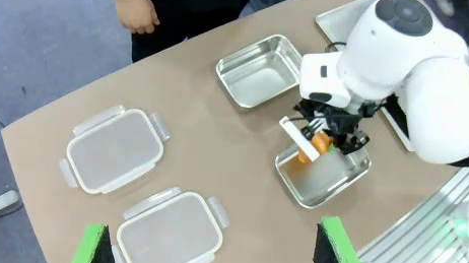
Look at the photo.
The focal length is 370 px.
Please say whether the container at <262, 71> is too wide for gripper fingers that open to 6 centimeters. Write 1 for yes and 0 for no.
1
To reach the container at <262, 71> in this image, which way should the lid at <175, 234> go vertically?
up
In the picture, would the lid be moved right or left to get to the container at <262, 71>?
right
